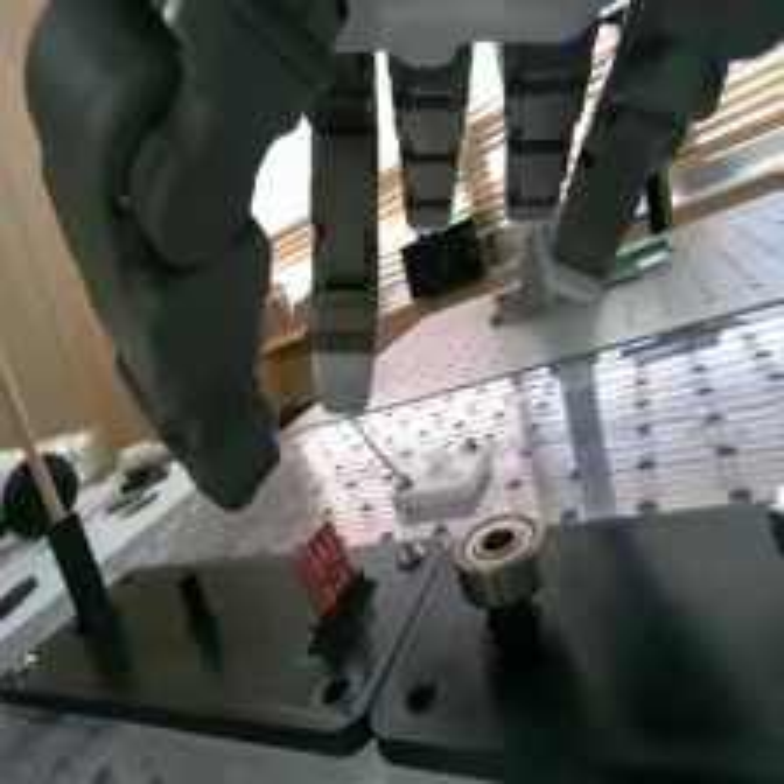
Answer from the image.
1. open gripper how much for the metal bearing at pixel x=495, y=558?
0.020 metres
